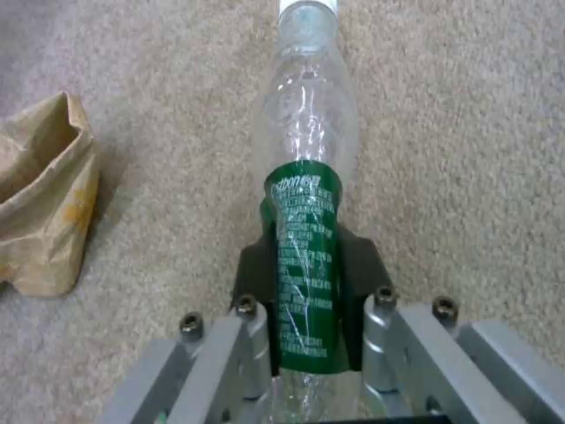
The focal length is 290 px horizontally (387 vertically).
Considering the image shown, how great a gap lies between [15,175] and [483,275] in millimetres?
243

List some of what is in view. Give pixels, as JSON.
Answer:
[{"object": "clear bottle", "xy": [306, 194]}]

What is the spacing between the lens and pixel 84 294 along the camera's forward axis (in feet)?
0.566

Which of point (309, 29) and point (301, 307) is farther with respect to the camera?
point (309, 29)

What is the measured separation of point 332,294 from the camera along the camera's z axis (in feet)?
0.350

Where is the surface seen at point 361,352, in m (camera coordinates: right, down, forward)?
(0.026, 0.036, 0.097)

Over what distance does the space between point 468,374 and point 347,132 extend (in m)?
0.093

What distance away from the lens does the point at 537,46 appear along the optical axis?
0.165m

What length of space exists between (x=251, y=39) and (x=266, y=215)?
11.5 centimetres

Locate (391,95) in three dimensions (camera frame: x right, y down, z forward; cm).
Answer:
(6.5, -5.1, 17.3)

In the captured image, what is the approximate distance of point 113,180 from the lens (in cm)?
18.9

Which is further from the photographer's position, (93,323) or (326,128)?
(93,323)

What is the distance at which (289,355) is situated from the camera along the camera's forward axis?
10.1 cm

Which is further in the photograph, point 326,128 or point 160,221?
point 160,221

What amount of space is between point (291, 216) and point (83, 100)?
187 mm

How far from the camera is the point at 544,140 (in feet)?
0.499

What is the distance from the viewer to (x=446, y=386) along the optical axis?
62 mm

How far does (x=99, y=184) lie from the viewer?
190 millimetres
